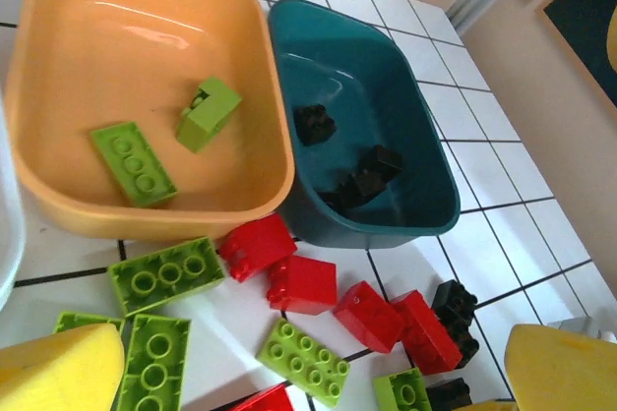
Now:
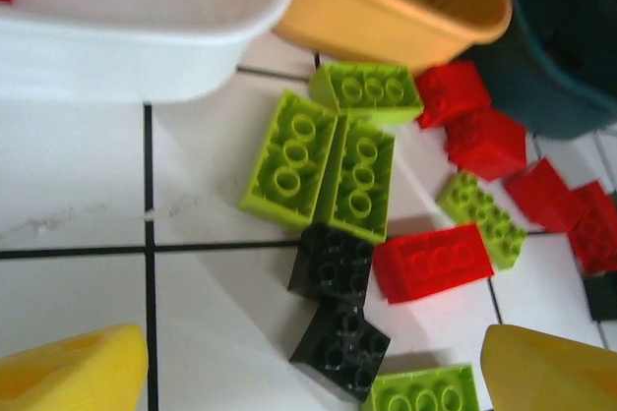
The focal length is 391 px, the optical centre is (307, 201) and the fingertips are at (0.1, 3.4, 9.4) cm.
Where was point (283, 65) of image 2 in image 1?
[79, 262]
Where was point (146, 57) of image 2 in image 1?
out of view
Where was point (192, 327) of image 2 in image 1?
out of view
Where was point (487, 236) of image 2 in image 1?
[306, 383]
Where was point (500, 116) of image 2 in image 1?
[307, 261]
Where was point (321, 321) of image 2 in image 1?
out of view
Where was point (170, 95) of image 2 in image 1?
out of view
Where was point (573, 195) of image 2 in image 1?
[393, 310]
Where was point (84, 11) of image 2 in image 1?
out of view
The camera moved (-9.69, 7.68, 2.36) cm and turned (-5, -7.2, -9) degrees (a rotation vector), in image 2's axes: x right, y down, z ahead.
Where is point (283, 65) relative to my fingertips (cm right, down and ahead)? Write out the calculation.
In image 1: (79, 262)
Lens distortion: small
With the camera's turn undone = (79, 262) rotated by (5, 7.2, 9) degrees = (138, 195)
Shift in x = 138 − 283 = -145 px
Pixels from centre = 138 − 307 = -169 px
Depth = (focal length × move right − pixels from centre × move ahead) / shift = (391 × (-9.69) − (-169) × 2.36) / (-145) = (-3788.79 − (-398.84)) / (-145) = -3389.95 / (-145) = 23.4 cm
Right of the camera = (x − centre x) × depth / focal length = (283 − 307) × 23.4 / 391 = -1.4 cm
Down from the camera = (y − centre y) × depth / focal length = (65 − 201) × 23.4 / 391 = -8.1 cm
Offset = (right, down, depth) − fingertips = (-1.4, -8.1, 23.4) − (0.1, 3.4, 9.4) = (-1.5, -11.5, 14.0) cm
Is that point where the fingertips would close? no
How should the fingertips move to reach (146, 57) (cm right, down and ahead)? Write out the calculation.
In image 1: out of view, so can't triangulate
Depth by eye ≈ 13.7 cm
Right of the camera = (x − centre x) × depth / focal length = (146 − 307) × 13.7 / 391 = -5.6 cm
Down from the camera = (y − centre y) × depth / focal length = (57 − 201) × 13.7 / 391 = -5.0 cm
Offset = (right, down, depth) − fingertips = (-5.6, -5.0, 13.7) − (0.1, 3.4, 9.4) = (-5.7, -8.4, 4.3) cm
Is that point where the fingertips would close? no
